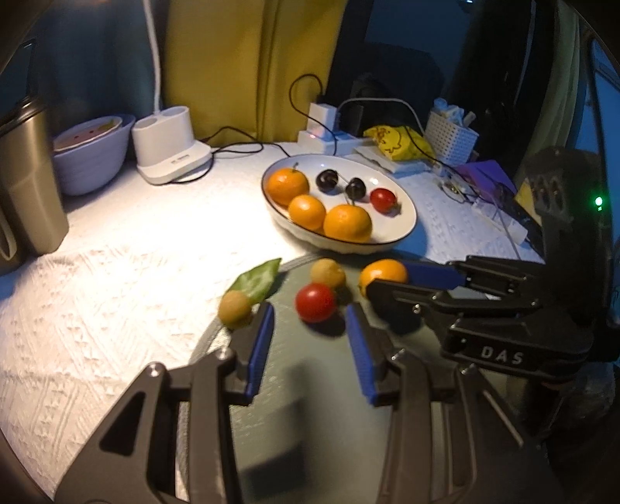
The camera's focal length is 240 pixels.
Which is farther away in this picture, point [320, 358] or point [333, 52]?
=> point [333, 52]
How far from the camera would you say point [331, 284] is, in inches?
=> 6.6
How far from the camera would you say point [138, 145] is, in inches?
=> 9.3
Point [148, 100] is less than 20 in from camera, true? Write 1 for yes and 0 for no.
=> 1
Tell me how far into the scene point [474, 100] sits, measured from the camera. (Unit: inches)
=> 25.3
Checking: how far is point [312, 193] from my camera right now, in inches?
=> 10.9
